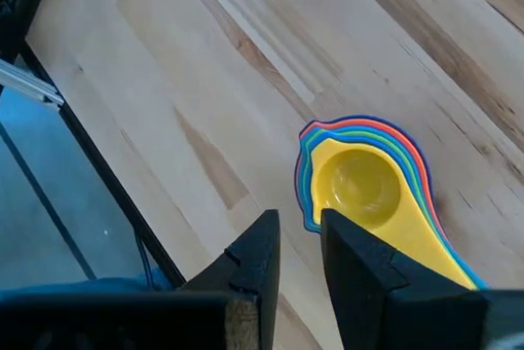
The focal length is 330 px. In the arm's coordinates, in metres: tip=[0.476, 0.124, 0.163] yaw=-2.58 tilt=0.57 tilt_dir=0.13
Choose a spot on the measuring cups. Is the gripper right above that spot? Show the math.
Measuring cups: at (363, 185)
Going straight down, the gripper lands at: (374, 178)
Offset right in the picture ≈ -0.007 m
Offset up in the picture ≈ -0.005 m
Picture right, in the arm's axes = (cos(yaw), sin(yaw)) = (cos(-2.58), sin(-2.58)) = (-0.846, -0.533)
Picture up, in the arm's axes = (-sin(yaw), cos(yaw)) = (0.533, -0.846)
Move = offset right * picture right + offset up * picture up = -0.007 * (-0.846, -0.533) + (-0.005) * (0.533, -0.846) = (0.003, 0.008) m
New position = tip + move = (0.476, 0.124) + (0.003, 0.008) = (0.479, 0.132) m
Length of the move = sqrt(0.003^2 + 0.008^2) = 0.009 m
Lined up (within 0.02 m)? 0.009 < 0.02, so yes
